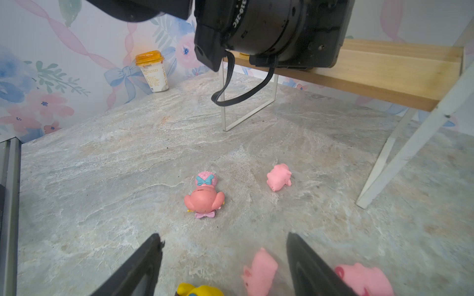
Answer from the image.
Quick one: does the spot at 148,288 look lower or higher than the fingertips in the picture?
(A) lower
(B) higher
A
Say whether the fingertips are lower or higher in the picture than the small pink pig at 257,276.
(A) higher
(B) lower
A
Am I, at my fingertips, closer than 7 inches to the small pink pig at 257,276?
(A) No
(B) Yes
B
